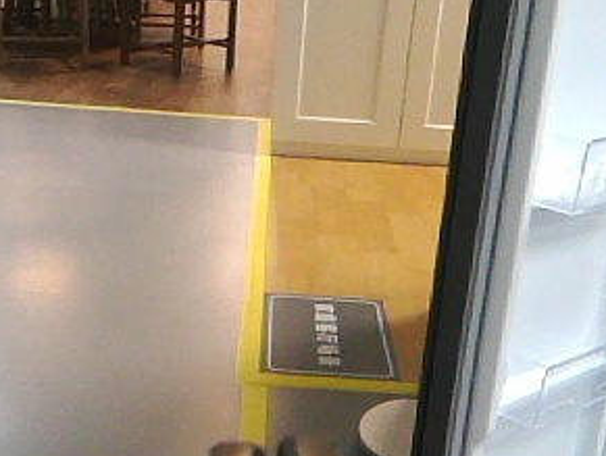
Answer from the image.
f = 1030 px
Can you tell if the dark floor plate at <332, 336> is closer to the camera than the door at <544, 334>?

No

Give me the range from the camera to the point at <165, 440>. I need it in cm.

187.0 centimetres

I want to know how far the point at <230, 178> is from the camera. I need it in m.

3.504 metres

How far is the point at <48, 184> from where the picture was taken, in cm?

329.8 centimetres

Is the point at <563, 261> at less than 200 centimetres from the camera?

Yes

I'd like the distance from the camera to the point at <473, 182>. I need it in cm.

114.1 centimetres

